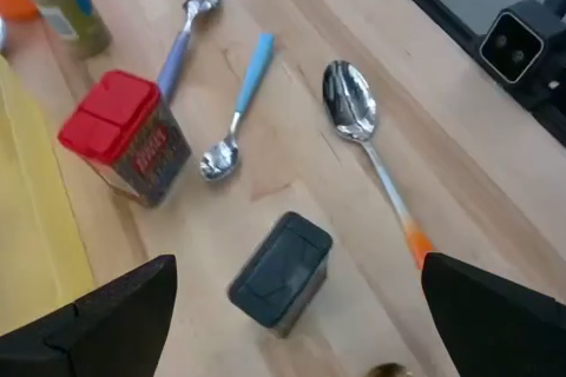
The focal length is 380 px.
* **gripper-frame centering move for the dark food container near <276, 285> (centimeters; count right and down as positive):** [-0.5, 4.8]
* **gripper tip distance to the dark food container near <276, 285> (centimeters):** 8.3
